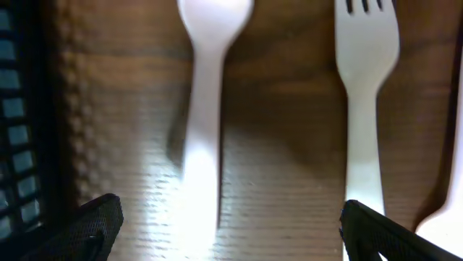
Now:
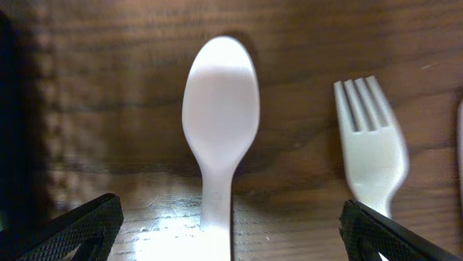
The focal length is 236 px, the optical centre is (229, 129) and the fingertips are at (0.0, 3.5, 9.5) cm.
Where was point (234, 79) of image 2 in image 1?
out of view
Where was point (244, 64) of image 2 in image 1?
out of view
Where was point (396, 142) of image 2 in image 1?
[391, 28]
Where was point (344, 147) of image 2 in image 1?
[336, 32]
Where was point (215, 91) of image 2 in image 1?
out of view
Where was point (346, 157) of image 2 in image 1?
[338, 43]
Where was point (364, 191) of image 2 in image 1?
[354, 80]
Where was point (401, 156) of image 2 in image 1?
[393, 44]
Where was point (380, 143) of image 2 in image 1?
[374, 27]
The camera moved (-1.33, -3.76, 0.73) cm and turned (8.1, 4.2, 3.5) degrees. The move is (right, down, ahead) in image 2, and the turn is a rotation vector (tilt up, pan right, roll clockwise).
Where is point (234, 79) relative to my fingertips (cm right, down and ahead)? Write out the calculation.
Match in image 1: out of view, so can't triangulate
Estimated depth ≈ 10.0 cm
Right of the camera = (x - centre x) * depth / focal length = (234 - 229) * 10.0 / 236 = 0.2 cm
Down from the camera = (y - centre y) * depth / focal length = (79 - 129) * 10.0 / 236 = -2.1 cm
From the fingertips = (right, down, depth) - fingertips = (0.2, -2.1, 10.0) - (0.0, 3.5, 9.5) = (0.2, -5.6, 0.5) cm
Is that point where the fingertips would close? no
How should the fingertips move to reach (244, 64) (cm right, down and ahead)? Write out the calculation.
Match in image 1: out of view, so can't triangulate
Estimated depth ≈ 10.0 cm
Right of the camera = (x - centre x) * depth / focal length = (244 - 229) * 10.0 / 236 = 0.6 cm
Down from the camera = (y - centre y) * depth / focal length = (64 - 129) * 10.0 / 236 = -2.8 cm
From the fingertips = (right, down, depth) - fingertips = (0.6, -2.8, 10.0) - (0.0, 3.5, 9.5) = (0.6, -6.3, 0.5) cm
Is that point where the fingertips would close? no
